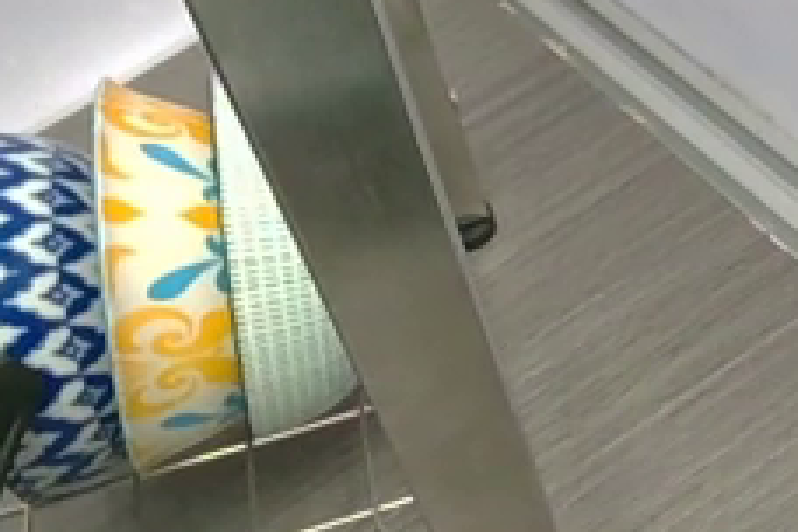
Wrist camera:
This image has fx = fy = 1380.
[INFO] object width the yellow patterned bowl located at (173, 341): 3.2 cm
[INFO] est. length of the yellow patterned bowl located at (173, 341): 10.3 cm
